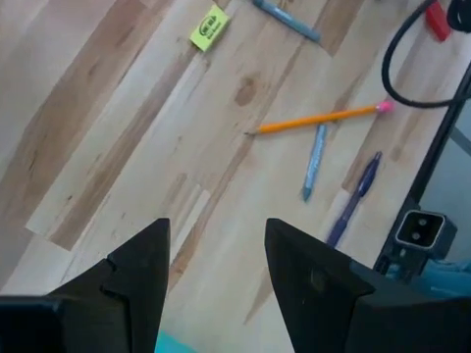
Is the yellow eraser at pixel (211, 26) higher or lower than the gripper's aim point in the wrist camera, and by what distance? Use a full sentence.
To bring the jaws onto the yellow eraser at pixel (211, 26) vertically in the wrist view, the gripper should travel 0.090m up.
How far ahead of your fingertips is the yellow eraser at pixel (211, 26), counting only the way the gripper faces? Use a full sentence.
Looking down the gripper's axis, the fingertips are behind the yellow eraser at pixel (211, 26) by 0.249m.
